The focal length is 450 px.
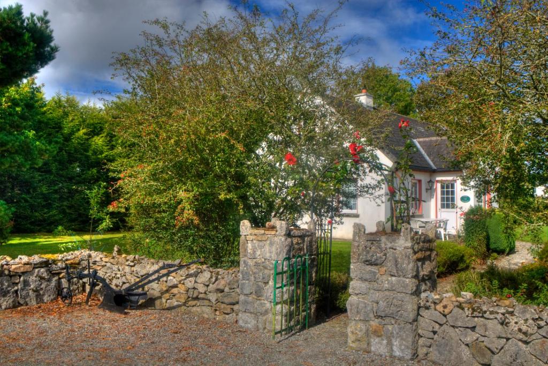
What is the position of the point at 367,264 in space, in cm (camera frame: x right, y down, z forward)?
(117, 102, 563)

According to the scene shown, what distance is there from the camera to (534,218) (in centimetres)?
588

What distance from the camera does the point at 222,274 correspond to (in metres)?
7.42

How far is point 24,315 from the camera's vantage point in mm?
7480

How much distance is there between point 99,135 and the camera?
18875 millimetres

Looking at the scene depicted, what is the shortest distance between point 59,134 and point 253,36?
11.6 meters

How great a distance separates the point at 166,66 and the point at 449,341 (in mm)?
9603

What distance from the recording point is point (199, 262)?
8305 millimetres

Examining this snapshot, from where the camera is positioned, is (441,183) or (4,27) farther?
(441,183)

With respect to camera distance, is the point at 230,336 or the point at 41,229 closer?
the point at 230,336

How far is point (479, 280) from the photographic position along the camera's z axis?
26.5ft

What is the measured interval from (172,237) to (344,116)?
13.9ft

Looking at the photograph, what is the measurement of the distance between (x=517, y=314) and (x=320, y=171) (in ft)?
14.8

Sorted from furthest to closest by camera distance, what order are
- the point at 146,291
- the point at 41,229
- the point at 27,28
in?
the point at 41,229 → the point at 146,291 → the point at 27,28

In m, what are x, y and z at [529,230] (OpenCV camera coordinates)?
(3.27, 0.60, 5.80)

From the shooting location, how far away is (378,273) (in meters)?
5.57

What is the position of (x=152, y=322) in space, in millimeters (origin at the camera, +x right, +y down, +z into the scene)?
(-1889, 2168, 7023)

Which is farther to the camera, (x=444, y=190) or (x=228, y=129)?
(x=444, y=190)

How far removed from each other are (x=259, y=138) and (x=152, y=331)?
3937 mm

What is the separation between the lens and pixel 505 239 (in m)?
13.1

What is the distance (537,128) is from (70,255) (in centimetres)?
833

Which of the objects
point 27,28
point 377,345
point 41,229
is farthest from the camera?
point 41,229

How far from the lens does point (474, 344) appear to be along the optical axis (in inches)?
195
